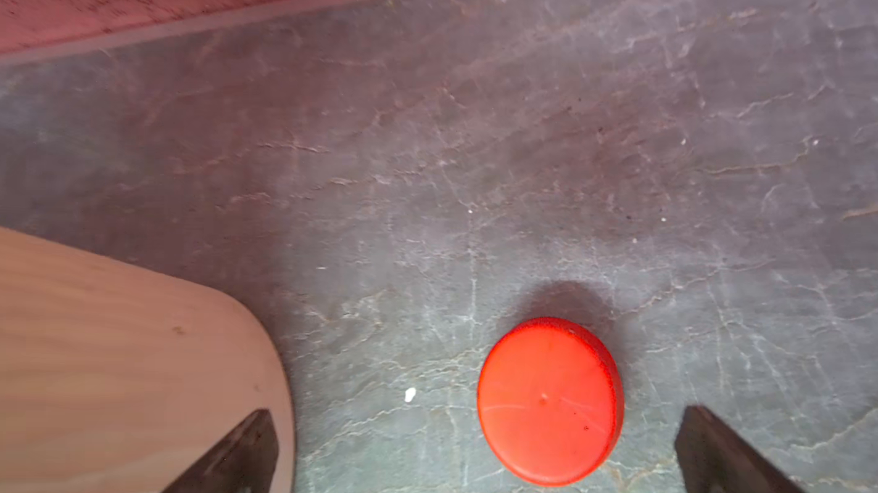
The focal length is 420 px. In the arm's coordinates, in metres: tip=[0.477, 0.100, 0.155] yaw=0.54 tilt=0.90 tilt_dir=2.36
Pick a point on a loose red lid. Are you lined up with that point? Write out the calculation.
Loose red lid: pixel (549, 402)
Where the gripper would land if lowered vertically: (543, 416)
Gap right in the image ≈ 0.003 m
Gap up in the image ≈ 0.005 m
Image right, in the arm's axes = (cos(yaw), sin(yaw)) = (cos(0.54), sin(0.54)) = (0.858, 0.514)
Image up, in the arm's axes = (-sin(yaw), cos(yaw)) = (-0.514, 0.858)
Move = gap right × image right + gap up × image up = 0.003 × (0.858, 0.514) + 0.005 × (-0.514, 0.858) = (0.000, 0.006) m
Goal = tip + move = (0.477, 0.100) + (0.000, 0.006) = (0.477, 0.106) m
Distance to move = √(0.000² + 0.006²) = 0.006 m
Lined up (within 0.02 m)? 0.006 < 0.02, so yes
